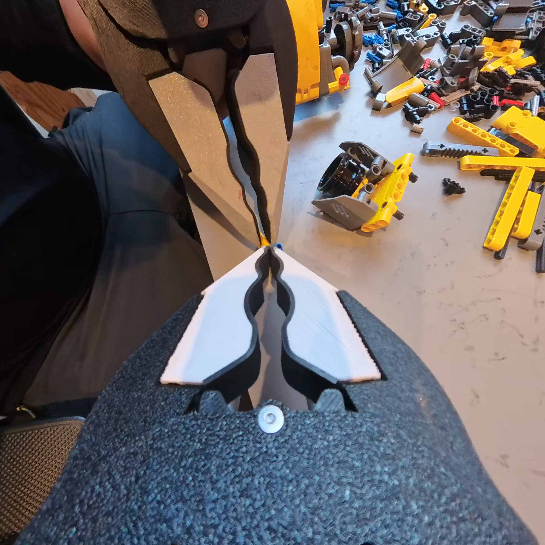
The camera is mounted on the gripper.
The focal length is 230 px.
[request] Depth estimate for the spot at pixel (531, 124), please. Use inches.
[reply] It's about 7.3 inches away.
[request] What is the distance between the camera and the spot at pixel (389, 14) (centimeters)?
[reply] About 23.4 centimeters from the camera.
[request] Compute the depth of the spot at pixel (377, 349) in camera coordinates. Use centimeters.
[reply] About 7.2 centimeters.
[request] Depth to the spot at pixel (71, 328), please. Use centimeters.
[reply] 26.7 centimeters or so.
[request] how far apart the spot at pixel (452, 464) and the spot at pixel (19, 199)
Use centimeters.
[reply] Somewhere around 36.8 centimeters.
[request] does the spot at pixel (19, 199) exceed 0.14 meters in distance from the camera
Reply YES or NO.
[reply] YES
